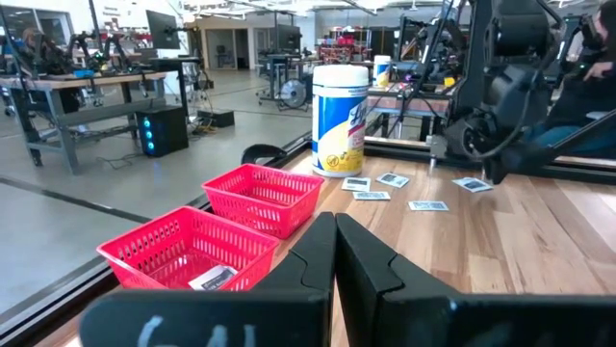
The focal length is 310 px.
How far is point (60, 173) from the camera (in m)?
2.96
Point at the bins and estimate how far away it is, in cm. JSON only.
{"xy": [183, 248], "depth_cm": 38.6}
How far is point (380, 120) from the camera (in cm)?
207.3
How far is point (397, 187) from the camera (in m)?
0.59
